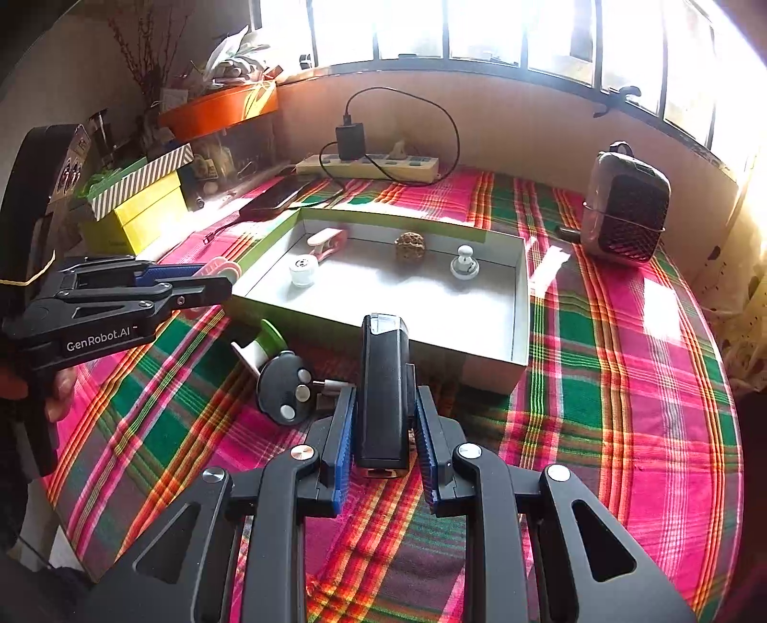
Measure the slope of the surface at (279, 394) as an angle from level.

48 degrees

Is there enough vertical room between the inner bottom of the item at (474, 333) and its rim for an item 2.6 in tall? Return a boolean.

False

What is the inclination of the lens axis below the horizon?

45 degrees

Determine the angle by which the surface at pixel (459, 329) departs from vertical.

90 degrees

